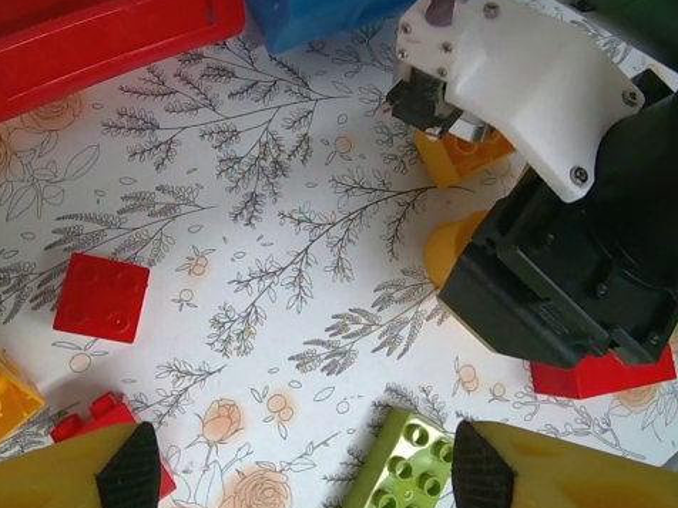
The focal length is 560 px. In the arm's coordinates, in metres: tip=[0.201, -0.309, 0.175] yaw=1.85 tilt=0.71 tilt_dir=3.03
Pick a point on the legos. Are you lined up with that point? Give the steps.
Legos: at (101, 296)
Spot straight below the gripper: (193, 391)
Gap right in the picture ~ -0.039 m
Gap up in the picture ~ 0.038 m
Picture right, in the arm's axes = (cos(yaw), sin(yaw)) = (cos(1.85), sin(1.85)) = (-0.276, 0.961)
Picture up, in the arm's axes = (-sin(yaw), cos(yaw)) = (-0.961, -0.276)
Move = gap right * picture right + gap up * picture up = -0.039 * (-0.276, 0.961) + 0.038 * (-0.961, -0.276) = (-0.026, -0.048) m
Target = tip + move = (0.201, -0.309) + (-0.026, -0.048) = (0.175, -0.357) m
Distance to move = sqrt((-0.026)**2 + (-0.048)**2) = 0.055 m
Lined up (within 0.02 m)? 0.055 >= 0.02, so no
